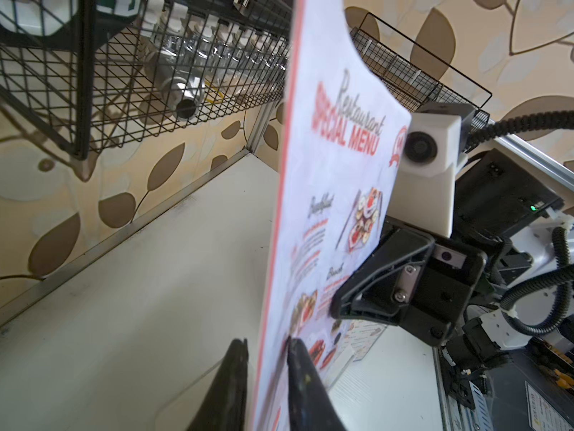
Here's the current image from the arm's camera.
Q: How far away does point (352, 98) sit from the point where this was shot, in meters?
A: Along the camera's viewing axis, point (352, 98) is 0.075 meters out.
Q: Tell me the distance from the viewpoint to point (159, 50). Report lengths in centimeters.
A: In camera coordinates, point (159, 50) has a depth of 16.7 centimeters.
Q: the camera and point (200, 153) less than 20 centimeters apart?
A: no
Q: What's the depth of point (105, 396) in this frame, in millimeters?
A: Point (105, 396) is at a depth of 287 millimeters.
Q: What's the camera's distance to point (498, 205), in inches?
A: In this image, the depth of point (498, 205) is roughly 8.3 inches.
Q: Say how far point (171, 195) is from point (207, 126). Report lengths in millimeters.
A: The distance of point (171, 195) from point (207, 126) is about 177 millimeters.
